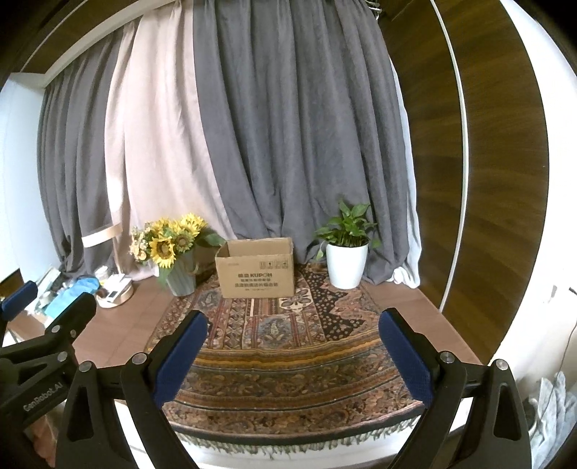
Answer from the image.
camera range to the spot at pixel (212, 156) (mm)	727
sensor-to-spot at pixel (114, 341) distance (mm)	451
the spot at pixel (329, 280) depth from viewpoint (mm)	766
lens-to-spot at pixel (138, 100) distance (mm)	543
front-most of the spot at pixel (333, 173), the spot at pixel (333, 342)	spot at pixel (333, 342)
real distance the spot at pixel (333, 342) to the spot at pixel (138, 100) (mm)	1028
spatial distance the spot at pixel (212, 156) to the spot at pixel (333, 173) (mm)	436
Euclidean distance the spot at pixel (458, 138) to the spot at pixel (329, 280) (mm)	615
